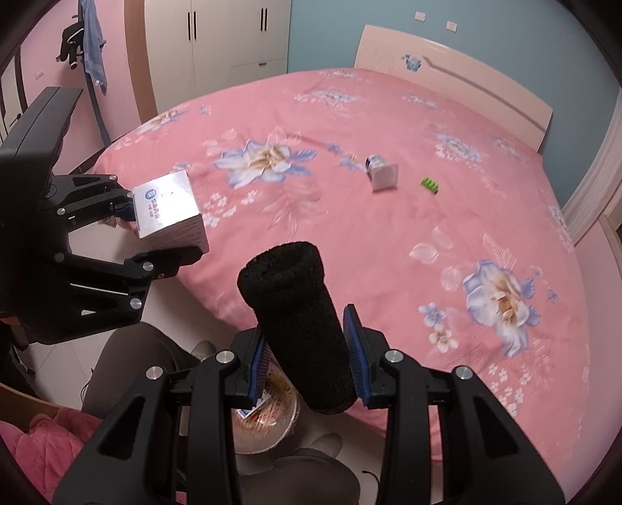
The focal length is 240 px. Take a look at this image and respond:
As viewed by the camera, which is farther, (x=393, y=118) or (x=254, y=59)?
(x=254, y=59)

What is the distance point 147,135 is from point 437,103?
166.1cm

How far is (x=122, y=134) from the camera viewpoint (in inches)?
63.95

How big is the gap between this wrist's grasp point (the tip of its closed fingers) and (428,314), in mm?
244

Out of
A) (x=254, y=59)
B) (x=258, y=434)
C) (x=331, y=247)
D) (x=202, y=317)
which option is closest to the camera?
(x=331, y=247)

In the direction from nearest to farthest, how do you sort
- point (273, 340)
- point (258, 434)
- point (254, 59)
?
1. point (273, 340)
2. point (258, 434)
3. point (254, 59)

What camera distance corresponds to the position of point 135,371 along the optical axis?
0.305 metres

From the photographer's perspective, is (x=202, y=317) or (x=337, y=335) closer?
(x=337, y=335)

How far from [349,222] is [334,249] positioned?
8.0 centimetres

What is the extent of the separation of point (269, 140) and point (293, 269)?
0.595m

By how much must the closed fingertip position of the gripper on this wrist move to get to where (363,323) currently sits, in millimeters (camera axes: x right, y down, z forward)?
(68, 49, 154)

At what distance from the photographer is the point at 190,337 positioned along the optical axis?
0.760 metres

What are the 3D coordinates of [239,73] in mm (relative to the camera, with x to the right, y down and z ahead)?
(-660, -1737, 1729)

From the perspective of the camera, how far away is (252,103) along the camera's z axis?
2.530 ft

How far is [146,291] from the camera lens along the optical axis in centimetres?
11.8

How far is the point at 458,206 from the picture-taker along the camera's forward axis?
0.491 metres

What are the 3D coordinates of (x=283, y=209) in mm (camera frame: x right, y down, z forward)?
(-42, -80, 413)

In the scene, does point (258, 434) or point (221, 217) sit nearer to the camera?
point (221, 217)

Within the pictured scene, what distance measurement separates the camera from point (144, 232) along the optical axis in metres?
0.118

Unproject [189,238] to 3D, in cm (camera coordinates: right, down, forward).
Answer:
(-8.0, -1.1, 14.6)

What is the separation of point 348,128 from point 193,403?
0.781 meters

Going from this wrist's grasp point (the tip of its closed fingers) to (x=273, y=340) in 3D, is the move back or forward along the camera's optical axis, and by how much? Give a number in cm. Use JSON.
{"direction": "back", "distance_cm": 4.5}

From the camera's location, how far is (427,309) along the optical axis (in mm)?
305

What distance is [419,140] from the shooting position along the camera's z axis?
27.69 inches

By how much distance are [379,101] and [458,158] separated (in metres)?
0.551

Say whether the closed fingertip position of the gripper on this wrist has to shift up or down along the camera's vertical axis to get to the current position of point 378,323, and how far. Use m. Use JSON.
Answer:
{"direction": "down", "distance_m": 0.051}

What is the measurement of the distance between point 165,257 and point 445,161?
79.2 cm
